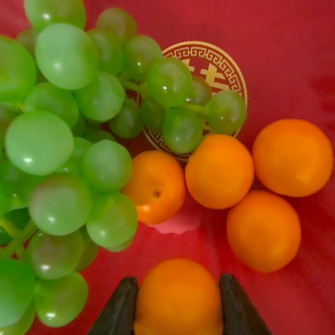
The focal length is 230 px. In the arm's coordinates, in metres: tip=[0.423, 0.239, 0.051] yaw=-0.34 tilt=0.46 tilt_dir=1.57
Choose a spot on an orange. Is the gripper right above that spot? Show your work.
Orange: pixel (178, 310)
Spot straight below the gripper: (174, 287)
Gap right in the picture ~ 0.004 m
Gap up in the picture ~ 0.003 m
Picture right, in the arm's axes = (cos(yaw), sin(yaw)) = (cos(-0.34), sin(-0.34)) = (0.943, -0.333)
Picture up, in the arm's axes = (-sin(yaw), cos(yaw)) = (0.333, 0.943)
Move = gap right * picture right + gap up * picture up = 0.004 * (0.943, -0.333) + 0.003 * (0.333, 0.943) = (0.005, 0.001) m
Goal = tip + move = (0.423, 0.239) + (0.005, 0.001) = (0.428, 0.240) m
Length of the move = sqrt(0.005**2 + 0.001**2) = 0.005 m
Lined up (within 0.02 m)? 0.005 < 0.02, so yes
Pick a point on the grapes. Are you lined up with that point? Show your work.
Grapes: pixel (39, 142)
Spot straight below the gripper: (174, 287)
Gap right in the picture ~ -0.034 m
Gap up in the picture ~ 0.054 m
Picture right, in the arm's axes = (cos(yaw), sin(yaw)) = (cos(-0.34), sin(-0.34)) = (0.943, -0.333)
Picture up, in the arm's axes = (-sin(yaw), cos(yaw)) = (0.333, 0.943)
Move = gap right * picture right + gap up * picture up = -0.034 * (0.943, -0.333) + 0.054 * (0.333, 0.943) = (-0.014, 0.062) m
Goal = tip + move = (0.423, 0.239) + (-0.014, 0.062) = (0.409, 0.301) m
Length of the move = sqrt((-0.014)**2 + 0.062**2) = 0.064 m
Lined up (within 0.02 m)? 0.064 >= 0.02, so no
